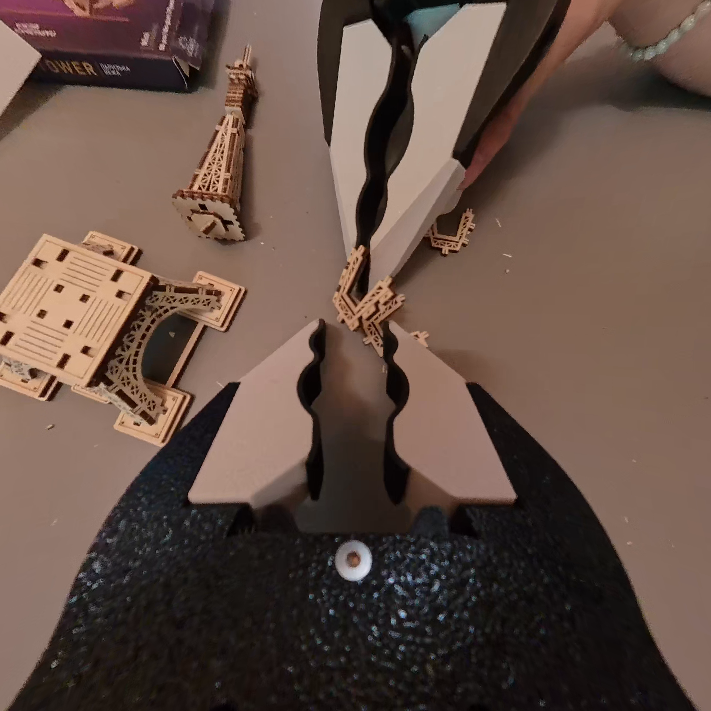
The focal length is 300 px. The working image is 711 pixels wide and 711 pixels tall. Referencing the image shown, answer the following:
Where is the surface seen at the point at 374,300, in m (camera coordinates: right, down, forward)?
(0.008, -0.025, 0.135)

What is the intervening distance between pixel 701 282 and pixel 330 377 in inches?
8.74

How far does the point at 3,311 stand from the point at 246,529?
0.127 m

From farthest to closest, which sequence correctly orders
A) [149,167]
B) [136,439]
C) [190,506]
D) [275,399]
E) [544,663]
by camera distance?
[149,167] → [136,439] → [275,399] → [190,506] → [544,663]

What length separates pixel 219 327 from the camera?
0.145 meters

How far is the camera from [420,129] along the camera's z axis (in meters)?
0.109

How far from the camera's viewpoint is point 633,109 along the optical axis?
0.199m

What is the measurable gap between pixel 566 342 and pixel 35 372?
25.6 cm

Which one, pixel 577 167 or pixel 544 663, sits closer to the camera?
pixel 544 663

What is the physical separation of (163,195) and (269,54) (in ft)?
0.385

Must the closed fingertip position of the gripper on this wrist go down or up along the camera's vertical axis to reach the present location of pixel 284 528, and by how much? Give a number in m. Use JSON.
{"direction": "down", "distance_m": 0.048}

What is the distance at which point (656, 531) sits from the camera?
142 mm

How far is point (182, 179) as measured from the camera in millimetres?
166

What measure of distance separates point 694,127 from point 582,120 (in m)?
0.078

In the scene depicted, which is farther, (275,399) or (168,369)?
(168,369)

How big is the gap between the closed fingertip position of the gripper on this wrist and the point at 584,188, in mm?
168

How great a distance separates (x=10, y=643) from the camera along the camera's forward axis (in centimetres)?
11.7

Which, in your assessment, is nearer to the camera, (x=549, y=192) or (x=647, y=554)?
(x=647, y=554)

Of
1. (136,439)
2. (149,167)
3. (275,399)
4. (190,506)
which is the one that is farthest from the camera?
(149,167)

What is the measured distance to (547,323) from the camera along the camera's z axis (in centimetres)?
16.2

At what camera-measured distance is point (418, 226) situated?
0.123m

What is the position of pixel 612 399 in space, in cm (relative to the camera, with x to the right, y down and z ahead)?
(13.4, 2.3, 15.5)

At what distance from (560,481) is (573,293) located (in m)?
0.141

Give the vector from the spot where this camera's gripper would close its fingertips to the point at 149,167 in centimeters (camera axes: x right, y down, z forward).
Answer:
(-11.5, -9.0, 1.3)

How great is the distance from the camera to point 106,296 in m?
0.112

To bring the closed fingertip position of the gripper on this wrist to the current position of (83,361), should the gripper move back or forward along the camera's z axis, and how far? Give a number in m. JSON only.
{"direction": "back", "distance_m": 0.047}

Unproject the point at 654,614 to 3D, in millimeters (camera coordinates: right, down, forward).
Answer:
(135, 117, 134)
